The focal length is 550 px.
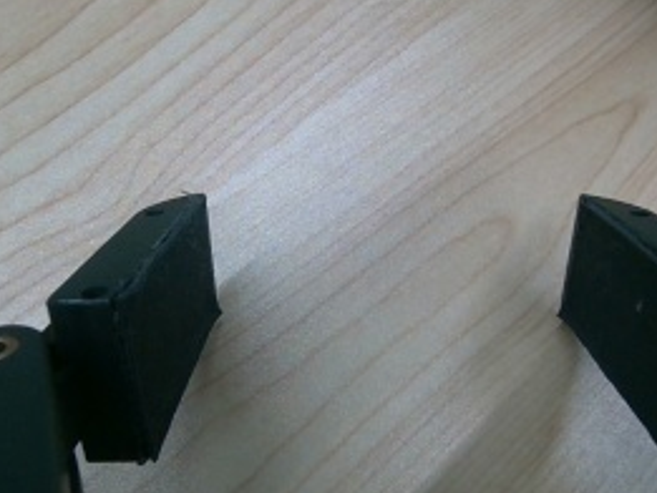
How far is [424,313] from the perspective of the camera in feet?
0.348

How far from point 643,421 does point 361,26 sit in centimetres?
11.0

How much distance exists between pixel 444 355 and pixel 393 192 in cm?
3.7

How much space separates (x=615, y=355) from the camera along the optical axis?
0.267 feet

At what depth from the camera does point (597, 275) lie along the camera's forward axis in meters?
0.085

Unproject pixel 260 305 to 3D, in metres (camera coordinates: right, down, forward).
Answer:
(-0.013, 0.012, 0.107)

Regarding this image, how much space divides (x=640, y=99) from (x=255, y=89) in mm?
94

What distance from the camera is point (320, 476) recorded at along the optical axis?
0.093 meters

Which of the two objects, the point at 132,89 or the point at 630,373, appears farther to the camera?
the point at 132,89

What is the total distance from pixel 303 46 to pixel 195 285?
76 mm

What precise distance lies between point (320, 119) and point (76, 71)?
0.194 ft

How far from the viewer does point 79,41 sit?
0.137 m

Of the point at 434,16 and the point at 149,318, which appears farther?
the point at 434,16

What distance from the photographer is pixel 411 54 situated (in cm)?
13.6

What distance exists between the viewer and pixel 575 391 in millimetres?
99

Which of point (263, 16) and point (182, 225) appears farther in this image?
point (263, 16)

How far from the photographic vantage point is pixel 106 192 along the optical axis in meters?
0.118

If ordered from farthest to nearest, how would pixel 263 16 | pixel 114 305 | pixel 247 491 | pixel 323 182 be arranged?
pixel 263 16, pixel 323 182, pixel 247 491, pixel 114 305

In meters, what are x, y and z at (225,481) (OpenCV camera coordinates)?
(-0.017, 0.040, 0.093)

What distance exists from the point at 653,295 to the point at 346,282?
0.055m

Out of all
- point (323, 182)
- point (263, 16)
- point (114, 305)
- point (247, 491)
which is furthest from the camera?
point (263, 16)

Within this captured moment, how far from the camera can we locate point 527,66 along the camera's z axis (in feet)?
0.441

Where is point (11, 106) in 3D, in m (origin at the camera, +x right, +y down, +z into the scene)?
(-0.072, -0.032, 0.128)
